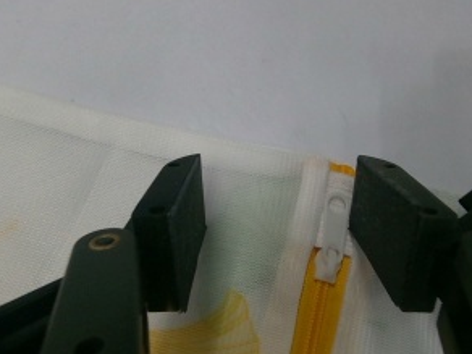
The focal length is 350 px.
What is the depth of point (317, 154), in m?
0.121
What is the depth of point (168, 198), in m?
0.077
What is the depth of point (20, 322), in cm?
6.1
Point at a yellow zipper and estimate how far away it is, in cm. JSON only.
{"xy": [320, 304], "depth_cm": 9.9}
